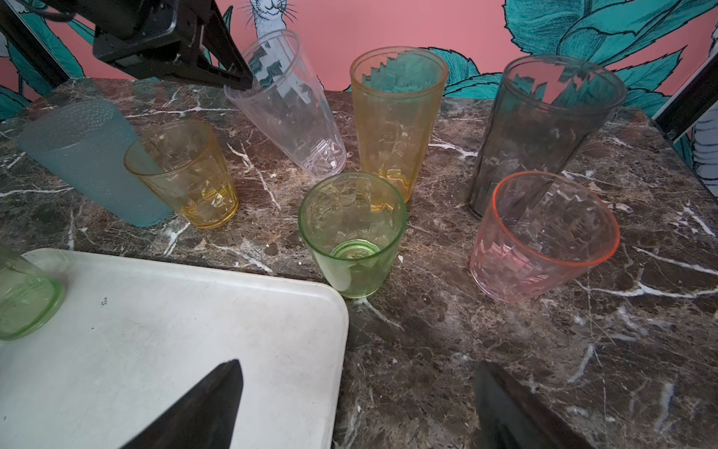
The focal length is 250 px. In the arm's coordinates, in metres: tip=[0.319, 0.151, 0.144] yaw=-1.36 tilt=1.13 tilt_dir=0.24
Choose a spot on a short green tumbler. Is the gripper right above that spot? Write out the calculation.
Short green tumbler: at (347, 198)
Where the gripper would land: (365, 412)
Gap right in the picture ~ -0.009 m
Gap up in the picture ~ 0.147 m
Picture right, in the arm's axes = (cos(yaw), sin(yaw)) = (cos(-1.36), sin(-1.36)) = (0.209, -0.978)
Picture up, in the arm's axes = (-sin(yaw), cos(yaw)) = (0.978, 0.209)
Move = gap right * picture right + gap up * picture up = -0.009 * (0.209, -0.978) + 0.147 * (0.978, 0.209) = (0.142, 0.040) m
Target = tip + move = (0.319, 0.151) + (0.142, 0.040) = (0.461, 0.191) m
Length of the move = sqrt(0.142**2 + 0.040**2) = 0.148 m
Lined up (within 0.02 m)? 0.148 >= 0.02, so no
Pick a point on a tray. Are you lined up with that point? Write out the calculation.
Tray: at (150, 321)
Where the gripper would land: (365, 412)
Gap right in the picture ~ -0.205 m
Gap up in the picture ~ 0.069 m
Picture right, in the arm's axes = (cos(yaw), sin(yaw)) = (cos(-1.36), sin(-1.36)) = (0.209, -0.978)
Picture up, in the arm's axes = (-sin(yaw), cos(yaw)) = (0.978, 0.209)
Move = gap right * picture right + gap up * picture up = -0.205 * (0.209, -0.978) + 0.069 * (0.978, 0.209) = (0.025, 0.215) m
Target = tip + move = (0.319, 0.151) + (0.025, 0.215) = (0.344, 0.366) m
Length of the move = sqrt(0.025**2 + 0.215**2) = 0.216 m
Lined up (within 0.02 m)? 0.216 >= 0.02, so no
